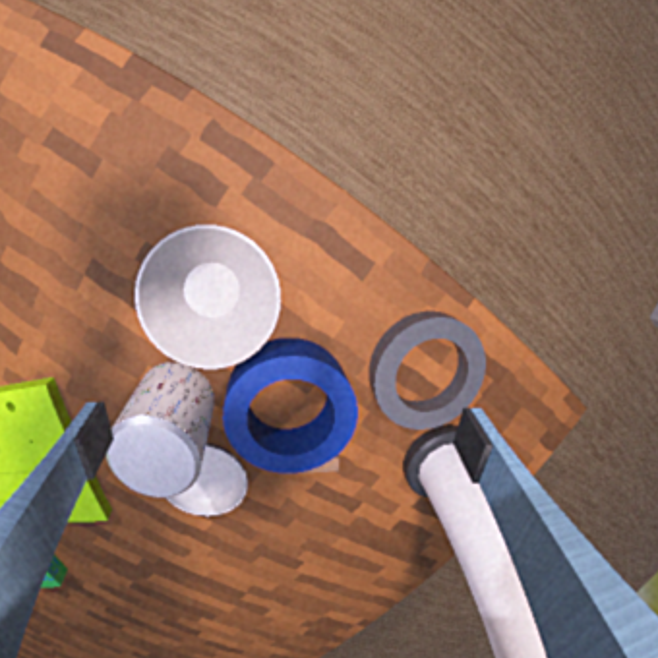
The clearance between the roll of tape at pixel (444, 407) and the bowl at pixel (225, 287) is 103 millimeters.
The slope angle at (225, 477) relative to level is 1°.
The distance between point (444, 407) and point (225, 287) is 238 millimeters.
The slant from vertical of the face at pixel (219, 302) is 89°.
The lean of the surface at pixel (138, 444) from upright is 90°.
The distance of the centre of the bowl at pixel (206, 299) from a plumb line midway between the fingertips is 50 millimeters.
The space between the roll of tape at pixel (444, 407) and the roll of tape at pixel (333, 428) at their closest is 22 millimeters.
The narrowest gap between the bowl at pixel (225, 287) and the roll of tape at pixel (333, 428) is 7 millimeters.
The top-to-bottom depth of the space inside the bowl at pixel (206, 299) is 36 millimeters.
